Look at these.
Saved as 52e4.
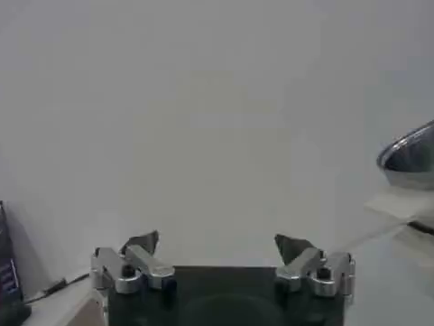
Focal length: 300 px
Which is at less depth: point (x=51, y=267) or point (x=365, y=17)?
point (x=365, y=17)
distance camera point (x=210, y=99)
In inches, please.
25.1 in
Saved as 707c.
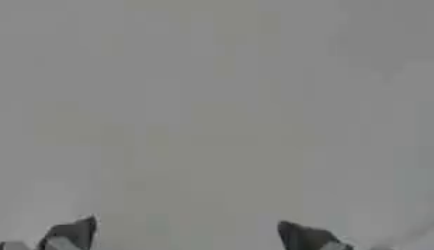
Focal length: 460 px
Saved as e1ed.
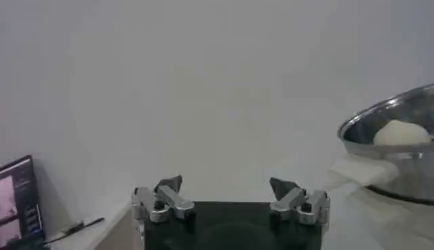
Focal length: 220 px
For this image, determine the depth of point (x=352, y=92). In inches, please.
23.8 in
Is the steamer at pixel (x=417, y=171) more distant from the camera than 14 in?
no
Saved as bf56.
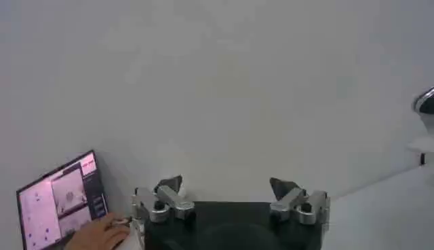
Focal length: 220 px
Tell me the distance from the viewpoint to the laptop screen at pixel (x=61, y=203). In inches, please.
28.5 in
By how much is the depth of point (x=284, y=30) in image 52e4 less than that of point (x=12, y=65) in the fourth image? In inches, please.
3.8 in
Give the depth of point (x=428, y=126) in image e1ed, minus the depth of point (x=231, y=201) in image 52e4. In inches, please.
-10.5 in
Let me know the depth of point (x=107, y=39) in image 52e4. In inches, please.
24.6 in
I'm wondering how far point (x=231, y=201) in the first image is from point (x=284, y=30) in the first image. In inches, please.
14.8 in
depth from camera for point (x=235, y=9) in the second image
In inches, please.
24.7 in
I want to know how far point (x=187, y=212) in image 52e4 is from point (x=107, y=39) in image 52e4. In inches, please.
16.4 in
